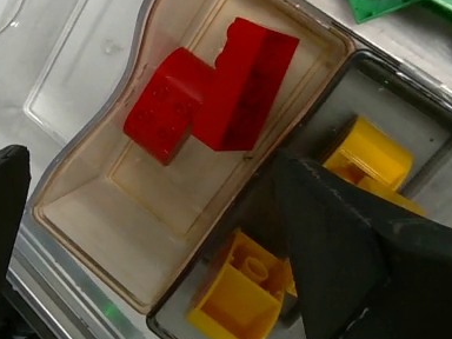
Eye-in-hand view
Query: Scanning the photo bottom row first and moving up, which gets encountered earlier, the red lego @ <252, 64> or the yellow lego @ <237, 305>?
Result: The yellow lego
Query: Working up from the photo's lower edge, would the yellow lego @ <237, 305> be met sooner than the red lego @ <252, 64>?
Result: Yes
